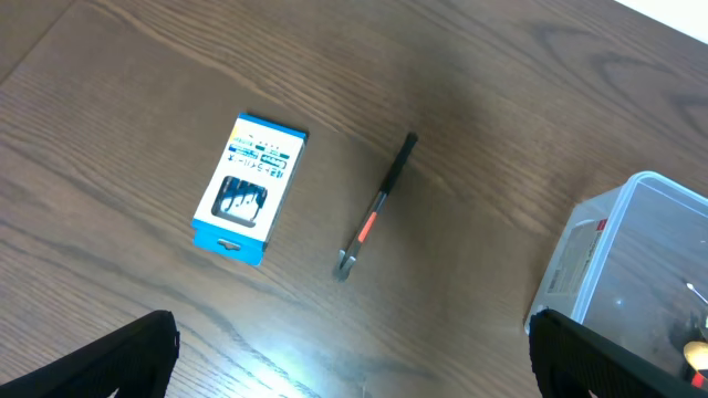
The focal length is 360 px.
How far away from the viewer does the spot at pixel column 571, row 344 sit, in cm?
It's about 7.7 cm away.
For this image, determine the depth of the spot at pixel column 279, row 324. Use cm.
36.9 cm or so.
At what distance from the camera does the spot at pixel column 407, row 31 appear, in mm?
Roughly 453 mm from the viewpoint.
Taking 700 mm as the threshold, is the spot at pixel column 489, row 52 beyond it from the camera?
No.
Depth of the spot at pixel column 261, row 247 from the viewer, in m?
That's 0.365 m.
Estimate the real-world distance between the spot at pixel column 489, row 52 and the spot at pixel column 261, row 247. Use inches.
They're about 14.4 in apart.
